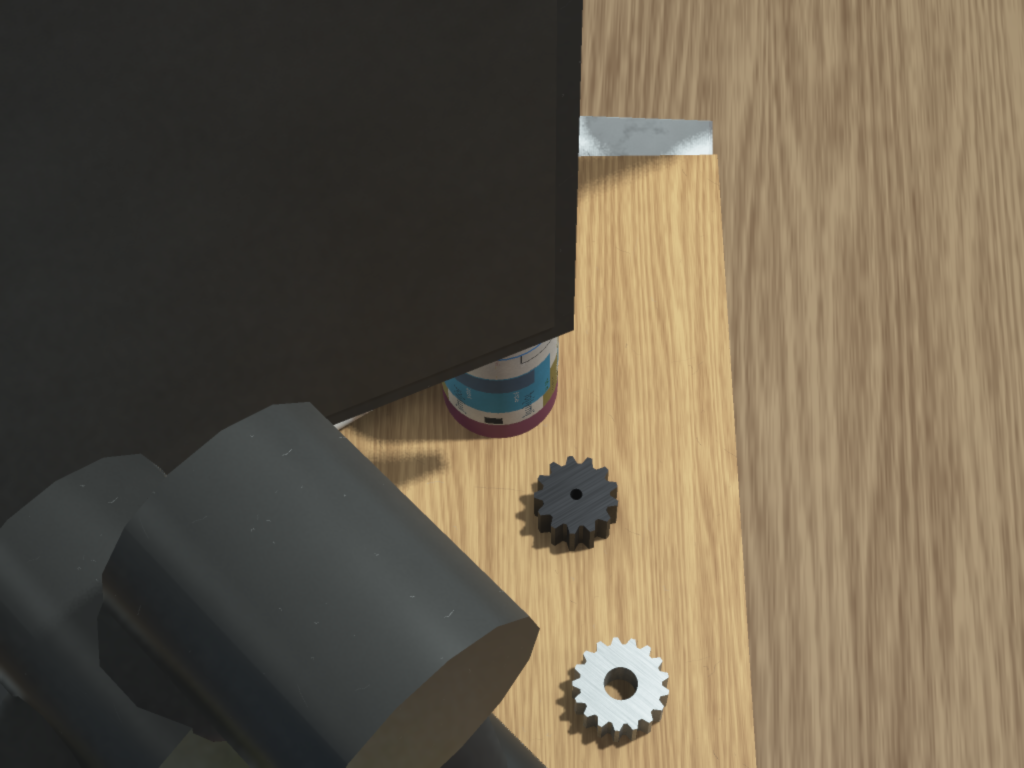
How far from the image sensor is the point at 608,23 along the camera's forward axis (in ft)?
5.71

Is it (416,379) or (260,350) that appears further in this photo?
(416,379)

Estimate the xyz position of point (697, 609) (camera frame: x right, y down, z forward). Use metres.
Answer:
(0.085, 0.103, 0.848)

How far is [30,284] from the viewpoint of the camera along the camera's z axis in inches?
22.80

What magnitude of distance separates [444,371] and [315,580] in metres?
0.36

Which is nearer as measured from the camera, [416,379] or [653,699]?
[416,379]

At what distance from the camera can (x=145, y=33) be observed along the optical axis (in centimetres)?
50.3

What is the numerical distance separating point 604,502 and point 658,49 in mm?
956

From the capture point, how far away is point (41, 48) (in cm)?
49.1

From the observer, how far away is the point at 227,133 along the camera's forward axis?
555 millimetres

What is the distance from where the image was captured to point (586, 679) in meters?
0.82

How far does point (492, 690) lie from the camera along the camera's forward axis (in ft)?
1.40

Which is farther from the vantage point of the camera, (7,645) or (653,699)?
(653,699)

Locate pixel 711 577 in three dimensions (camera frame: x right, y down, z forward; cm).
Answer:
(9.2, 8.9, 85.5)

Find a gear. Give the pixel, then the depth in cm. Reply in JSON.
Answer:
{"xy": [575, 503], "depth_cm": 84.9}

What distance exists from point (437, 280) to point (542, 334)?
8.7cm

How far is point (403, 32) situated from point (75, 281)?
13.3cm

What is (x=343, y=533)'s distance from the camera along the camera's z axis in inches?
15.61
